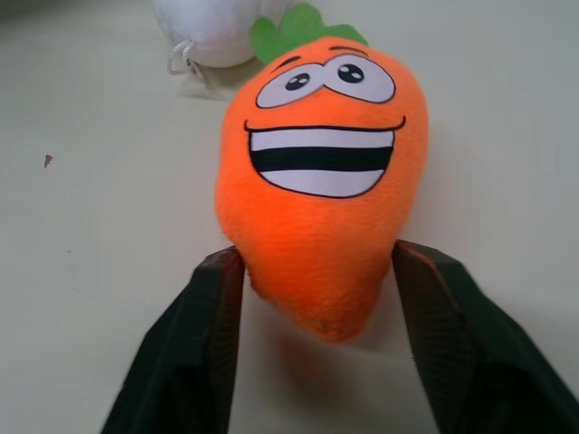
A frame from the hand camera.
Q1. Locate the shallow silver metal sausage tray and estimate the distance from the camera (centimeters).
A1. No shallow silver metal sausage tray in view, so I can't say.

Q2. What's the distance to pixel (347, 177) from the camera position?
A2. approximately 9 centimeters

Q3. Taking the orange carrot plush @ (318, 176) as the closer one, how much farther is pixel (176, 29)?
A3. approximately 6 centimeters

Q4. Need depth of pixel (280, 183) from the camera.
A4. approximately 9 centimeters

